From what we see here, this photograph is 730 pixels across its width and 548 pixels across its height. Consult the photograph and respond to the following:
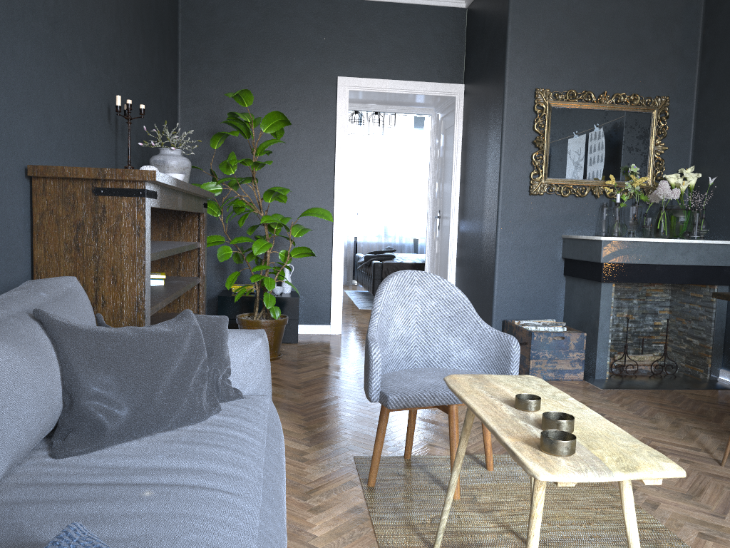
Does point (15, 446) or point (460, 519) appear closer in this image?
point (15, 446)

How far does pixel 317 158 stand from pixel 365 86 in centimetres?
75

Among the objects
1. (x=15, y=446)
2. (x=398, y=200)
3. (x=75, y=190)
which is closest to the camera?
(x=15, y=446)

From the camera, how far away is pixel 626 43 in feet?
15.3

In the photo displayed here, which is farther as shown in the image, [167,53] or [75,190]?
[167,53]

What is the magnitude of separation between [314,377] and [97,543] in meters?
3.18

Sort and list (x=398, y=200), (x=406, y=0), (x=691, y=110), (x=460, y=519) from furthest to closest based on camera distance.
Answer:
(x=398, y=200) → (x=406, y=0) → (x=691, y=110) → (x=460, y=519)

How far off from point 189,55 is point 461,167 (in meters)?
2.54

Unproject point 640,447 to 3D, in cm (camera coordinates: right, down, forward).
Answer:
(58, 35, 133)

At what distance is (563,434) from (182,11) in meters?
5.18

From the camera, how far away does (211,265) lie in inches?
220

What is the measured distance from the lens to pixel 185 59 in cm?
538

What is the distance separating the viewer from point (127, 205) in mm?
2377

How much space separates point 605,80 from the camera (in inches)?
184

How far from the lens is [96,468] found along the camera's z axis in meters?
1.46

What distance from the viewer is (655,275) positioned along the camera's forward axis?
4248 mm

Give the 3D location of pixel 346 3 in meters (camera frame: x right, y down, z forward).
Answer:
(-0.16, -2.44, 5.50)

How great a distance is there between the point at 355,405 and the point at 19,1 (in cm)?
240

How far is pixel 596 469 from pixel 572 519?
111 centimetres

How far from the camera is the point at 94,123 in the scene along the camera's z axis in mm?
3121

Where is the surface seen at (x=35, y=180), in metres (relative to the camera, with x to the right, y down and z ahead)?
(-1.21, -0.38, 2.33)

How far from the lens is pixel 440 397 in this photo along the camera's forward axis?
2291mm

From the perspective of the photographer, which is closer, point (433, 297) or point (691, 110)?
point (433, 297)
